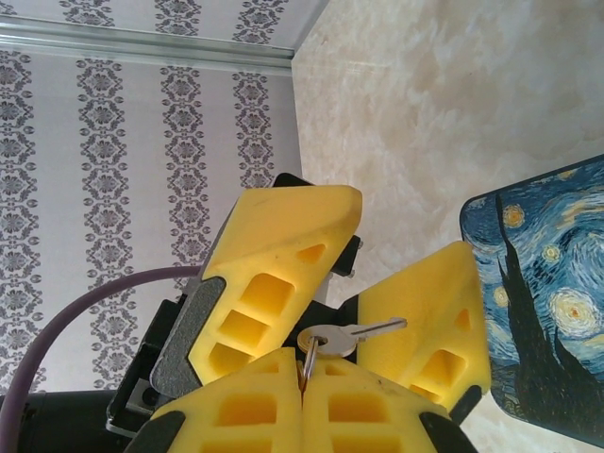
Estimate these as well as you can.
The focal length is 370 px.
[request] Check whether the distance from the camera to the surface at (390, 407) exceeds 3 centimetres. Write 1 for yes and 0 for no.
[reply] 1
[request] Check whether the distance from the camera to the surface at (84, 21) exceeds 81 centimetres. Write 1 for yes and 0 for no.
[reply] 0
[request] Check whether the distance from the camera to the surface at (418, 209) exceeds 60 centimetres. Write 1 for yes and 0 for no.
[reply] 0
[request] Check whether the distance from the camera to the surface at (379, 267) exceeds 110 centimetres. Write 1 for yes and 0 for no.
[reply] 0
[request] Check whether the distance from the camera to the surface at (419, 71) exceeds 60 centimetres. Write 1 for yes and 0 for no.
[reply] 0
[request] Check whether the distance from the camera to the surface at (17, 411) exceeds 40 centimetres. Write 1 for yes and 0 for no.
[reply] 0
